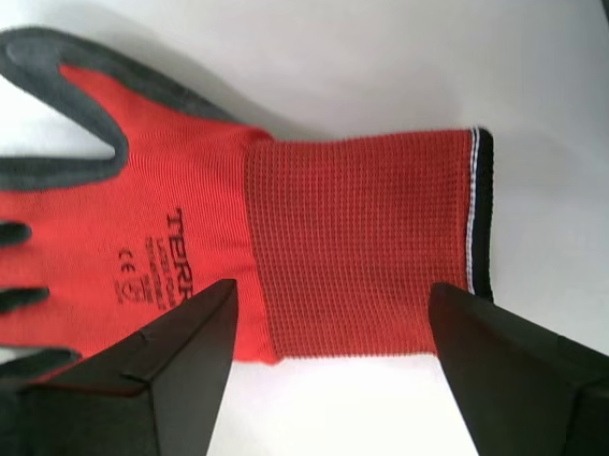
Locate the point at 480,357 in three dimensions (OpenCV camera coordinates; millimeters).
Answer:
(34, 25, 81)

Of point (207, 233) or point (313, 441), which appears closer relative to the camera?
point (207, 233)

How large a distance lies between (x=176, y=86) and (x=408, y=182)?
0.093 metres

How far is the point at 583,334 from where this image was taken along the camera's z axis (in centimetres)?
15.3

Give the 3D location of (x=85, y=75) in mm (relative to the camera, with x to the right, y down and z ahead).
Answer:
(-81, -56, 150)

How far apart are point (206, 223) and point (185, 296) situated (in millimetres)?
31

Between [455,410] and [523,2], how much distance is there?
0.151 m

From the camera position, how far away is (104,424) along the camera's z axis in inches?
1.81

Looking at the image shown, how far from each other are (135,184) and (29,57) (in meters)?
0.060

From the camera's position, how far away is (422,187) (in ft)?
0.434

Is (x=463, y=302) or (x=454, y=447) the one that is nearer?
(x=463, y=302)

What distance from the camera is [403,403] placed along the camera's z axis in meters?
0.170

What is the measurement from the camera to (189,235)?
0.153m

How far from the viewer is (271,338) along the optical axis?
153 mm

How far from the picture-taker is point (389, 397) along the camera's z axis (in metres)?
0.171

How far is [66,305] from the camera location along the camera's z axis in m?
0.172

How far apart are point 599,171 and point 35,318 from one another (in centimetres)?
22.6

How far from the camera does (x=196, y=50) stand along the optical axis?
0.527ft

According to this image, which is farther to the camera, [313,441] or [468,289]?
[313,441]

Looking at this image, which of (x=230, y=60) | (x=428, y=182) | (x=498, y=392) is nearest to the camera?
(x=498, y=392)

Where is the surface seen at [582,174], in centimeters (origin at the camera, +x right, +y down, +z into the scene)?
(9.6, -1.9, 14.4)

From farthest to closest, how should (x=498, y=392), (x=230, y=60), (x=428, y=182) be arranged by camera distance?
(x=230, y=60)
(x=428, y=182)
(x=498, y=392)
